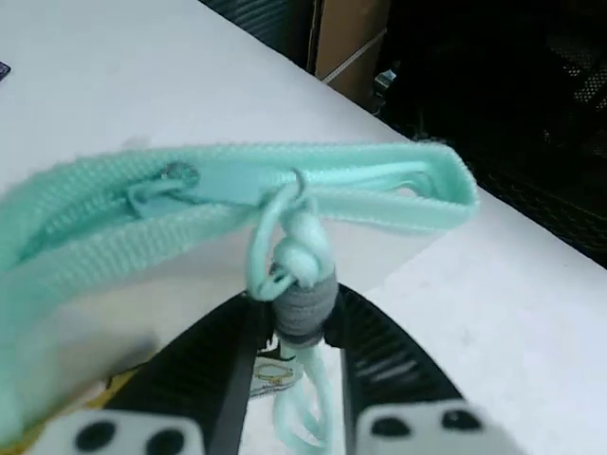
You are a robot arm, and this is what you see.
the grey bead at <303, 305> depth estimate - 12.1 centimetres
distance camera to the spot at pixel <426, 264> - 38.1 centimetres
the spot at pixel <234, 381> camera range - 9.5 centimetres
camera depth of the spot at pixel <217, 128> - 42.4 centimetres
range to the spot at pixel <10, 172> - 34.8 centimetres
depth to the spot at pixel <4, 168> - 35.0 centimetres
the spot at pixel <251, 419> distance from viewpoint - 27.4 centimetres
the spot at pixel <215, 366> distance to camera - 9.8 centimetres
